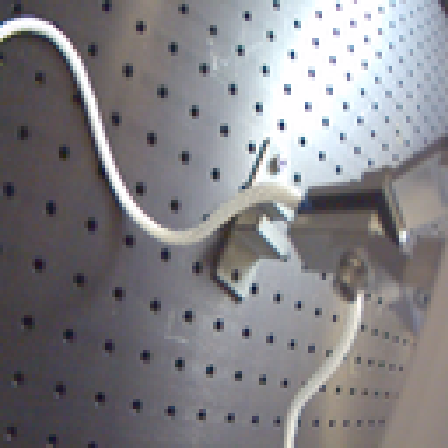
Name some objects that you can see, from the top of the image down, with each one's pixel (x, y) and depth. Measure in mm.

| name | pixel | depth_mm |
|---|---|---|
| metal bracket | [260, 232] | 234 |
| perforated metal panel | [110, 337] | 205 |

